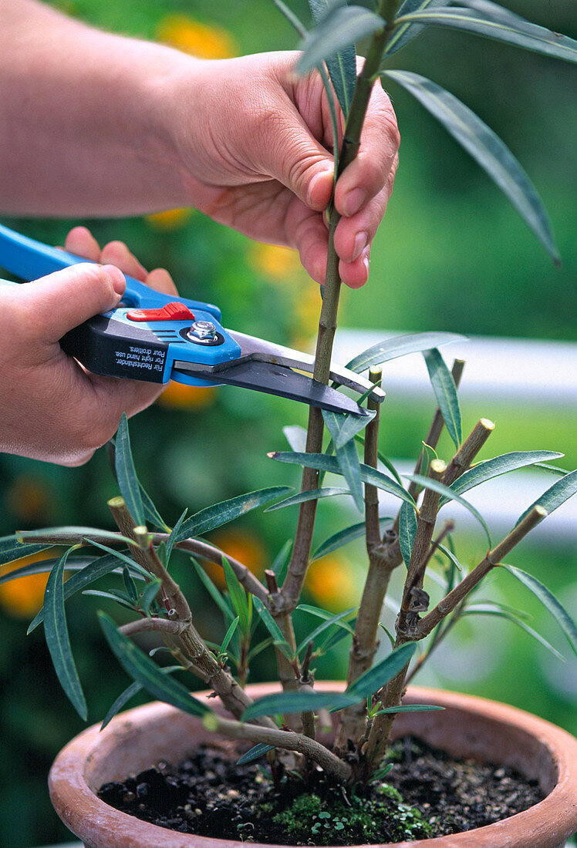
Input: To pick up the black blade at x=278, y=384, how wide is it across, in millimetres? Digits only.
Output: 12
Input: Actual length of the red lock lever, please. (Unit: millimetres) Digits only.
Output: 30
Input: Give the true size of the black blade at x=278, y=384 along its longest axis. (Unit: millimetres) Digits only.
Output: 83
